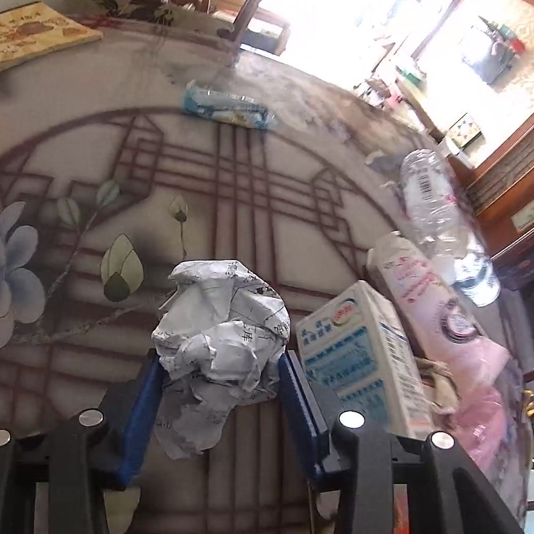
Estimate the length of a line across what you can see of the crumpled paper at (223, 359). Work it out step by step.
Real size ≈ 4.3 cm
Edge pixels: (159, 359), (278, 359)
Size in the image = 278 - 159 = 119 px
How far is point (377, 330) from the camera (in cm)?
14.0
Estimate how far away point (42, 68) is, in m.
0.242
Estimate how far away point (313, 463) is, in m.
0.068
